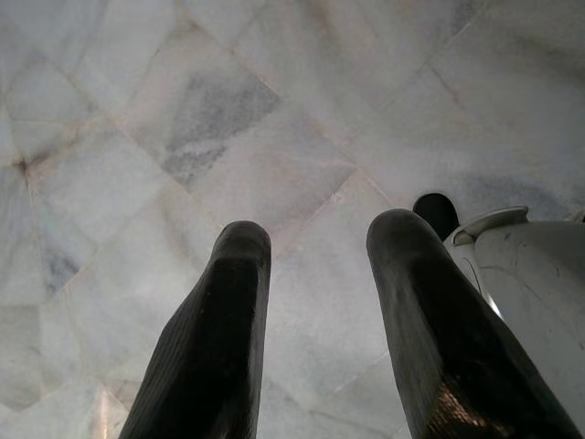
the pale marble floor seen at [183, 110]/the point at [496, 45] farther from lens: the pale marble floor seen at [183, 110]
